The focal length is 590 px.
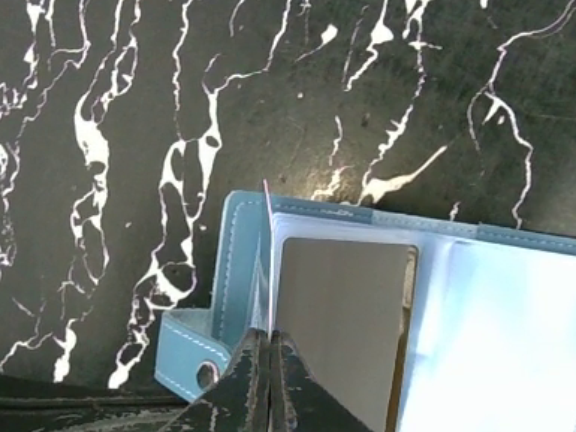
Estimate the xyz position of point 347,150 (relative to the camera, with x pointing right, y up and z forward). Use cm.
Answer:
(2.4, 2.6, 23.9)

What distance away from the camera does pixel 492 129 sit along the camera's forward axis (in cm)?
22.0

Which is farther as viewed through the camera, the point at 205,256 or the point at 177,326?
the point at 205,256

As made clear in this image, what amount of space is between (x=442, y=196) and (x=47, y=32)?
0.667 feet

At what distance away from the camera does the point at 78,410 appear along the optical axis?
7.05 inches

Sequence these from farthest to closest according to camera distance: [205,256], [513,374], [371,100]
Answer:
1. [205,256]
2. [371,100]
3. [513,374]

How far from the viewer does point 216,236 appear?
259mm

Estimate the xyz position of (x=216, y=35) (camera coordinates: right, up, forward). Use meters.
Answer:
(-0.031, 0.077, 0.259)

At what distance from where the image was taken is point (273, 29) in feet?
0.820

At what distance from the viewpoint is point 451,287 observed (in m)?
0.217

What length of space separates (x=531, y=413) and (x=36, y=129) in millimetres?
257

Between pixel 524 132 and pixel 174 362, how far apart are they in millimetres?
148

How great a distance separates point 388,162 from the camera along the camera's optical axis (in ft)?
0.767

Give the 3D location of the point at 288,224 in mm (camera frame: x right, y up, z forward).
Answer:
(0, -3, 183)

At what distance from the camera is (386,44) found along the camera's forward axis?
0.768 feet

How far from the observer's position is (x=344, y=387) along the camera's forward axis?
0.638ft

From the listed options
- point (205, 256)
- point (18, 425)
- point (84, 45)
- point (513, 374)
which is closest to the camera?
point (18, 425)

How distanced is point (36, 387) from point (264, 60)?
0.509 ft

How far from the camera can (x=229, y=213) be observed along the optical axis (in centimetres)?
19.2

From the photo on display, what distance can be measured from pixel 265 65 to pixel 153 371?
0.148 m

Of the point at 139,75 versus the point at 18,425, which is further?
the point at 139,75

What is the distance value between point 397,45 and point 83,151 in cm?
15.3

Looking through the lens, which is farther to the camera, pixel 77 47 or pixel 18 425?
pixel 77 47
